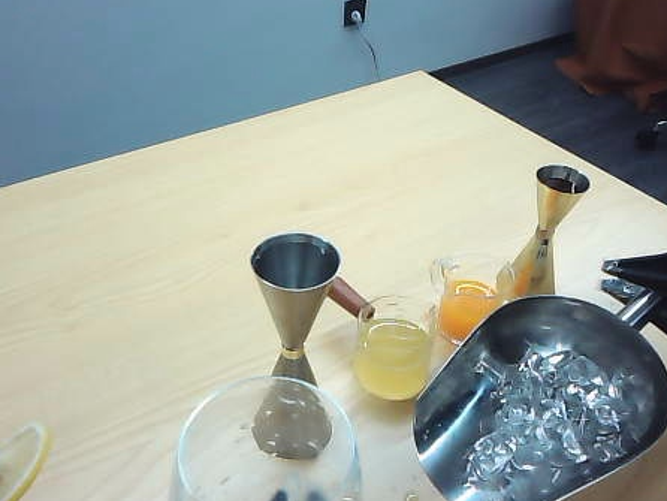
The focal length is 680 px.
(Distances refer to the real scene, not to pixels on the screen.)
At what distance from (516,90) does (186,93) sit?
4.858ft

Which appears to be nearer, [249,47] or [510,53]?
[249,47]

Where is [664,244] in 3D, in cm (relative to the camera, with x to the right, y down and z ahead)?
(34.3, -0.6, 69.3)

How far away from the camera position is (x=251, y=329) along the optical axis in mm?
570

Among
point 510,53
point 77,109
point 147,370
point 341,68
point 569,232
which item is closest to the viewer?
point 147,370

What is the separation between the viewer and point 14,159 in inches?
72.84

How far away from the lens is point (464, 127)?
0.87 meters

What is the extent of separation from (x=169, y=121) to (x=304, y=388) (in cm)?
193.5

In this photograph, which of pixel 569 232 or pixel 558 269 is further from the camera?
pixel 569 232

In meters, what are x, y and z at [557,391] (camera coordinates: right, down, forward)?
(0.142, 0.089, 0.426)

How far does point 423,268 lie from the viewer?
644mm

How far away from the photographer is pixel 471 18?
2712mm

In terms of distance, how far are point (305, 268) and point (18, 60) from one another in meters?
1.58

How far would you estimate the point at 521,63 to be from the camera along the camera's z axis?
3092 mm

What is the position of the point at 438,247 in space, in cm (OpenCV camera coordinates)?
(10.5, -0.3, 67.0)

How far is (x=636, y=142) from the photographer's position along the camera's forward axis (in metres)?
2.57

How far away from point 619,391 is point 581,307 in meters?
0.06

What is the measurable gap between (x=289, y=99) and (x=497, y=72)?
113.5 centimetres

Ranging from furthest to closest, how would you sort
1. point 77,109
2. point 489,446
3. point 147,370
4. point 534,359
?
point 77,109
point 147,370
point 534,359
point 489,446

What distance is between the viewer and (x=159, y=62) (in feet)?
6.41

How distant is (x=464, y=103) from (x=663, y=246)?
341 millimetres

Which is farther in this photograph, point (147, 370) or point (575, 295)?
point (575, 295)

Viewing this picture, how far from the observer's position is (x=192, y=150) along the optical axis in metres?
0.79
